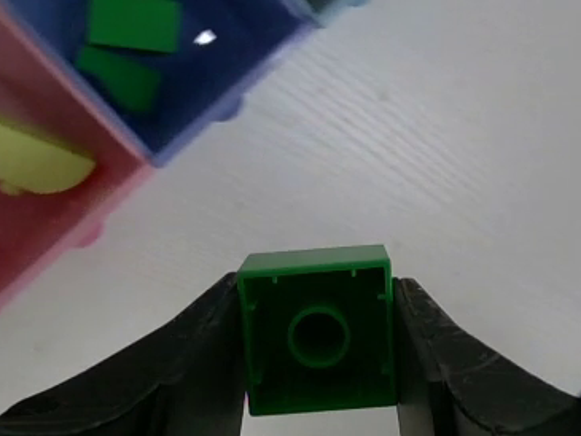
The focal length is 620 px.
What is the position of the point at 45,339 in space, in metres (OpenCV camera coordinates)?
(-0.109, 0.055, 0.287)

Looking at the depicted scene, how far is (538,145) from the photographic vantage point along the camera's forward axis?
0.347 meters

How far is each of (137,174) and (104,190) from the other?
0.059 feet

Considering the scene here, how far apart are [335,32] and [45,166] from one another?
14.4cm

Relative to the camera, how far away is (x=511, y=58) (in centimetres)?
33.0

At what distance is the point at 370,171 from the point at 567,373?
202mm

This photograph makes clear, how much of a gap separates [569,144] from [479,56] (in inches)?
3.21

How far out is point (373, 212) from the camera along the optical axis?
32.4cm

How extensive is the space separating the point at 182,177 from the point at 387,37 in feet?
0.398

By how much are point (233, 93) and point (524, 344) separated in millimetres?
260

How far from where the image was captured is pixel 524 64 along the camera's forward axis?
1.092 feet

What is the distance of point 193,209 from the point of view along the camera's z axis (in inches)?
11.61

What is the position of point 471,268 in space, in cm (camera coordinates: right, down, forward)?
(10.5, 2.9, 35.1)

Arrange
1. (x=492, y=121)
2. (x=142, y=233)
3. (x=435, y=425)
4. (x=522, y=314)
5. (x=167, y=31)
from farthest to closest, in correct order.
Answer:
(x=522, y=314) → (x=492, y=121) → (x=142, y=233) → (x=167, y=31) → (x=435, y=425)

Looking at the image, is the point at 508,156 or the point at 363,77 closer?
the point at 363,77

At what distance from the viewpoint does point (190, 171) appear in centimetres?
29.1

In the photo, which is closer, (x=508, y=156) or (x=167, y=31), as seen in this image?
(x=167, y=31)

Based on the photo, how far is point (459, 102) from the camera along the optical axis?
32.6 centimetres

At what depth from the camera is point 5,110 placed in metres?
0.260

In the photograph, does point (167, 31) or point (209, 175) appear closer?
point (167, 31)

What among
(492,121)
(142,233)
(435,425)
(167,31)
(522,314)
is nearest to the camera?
(435,425)

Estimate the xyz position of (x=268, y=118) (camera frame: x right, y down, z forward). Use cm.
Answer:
(-1.0, -4.7, 29.7)

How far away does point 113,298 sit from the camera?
293 mm
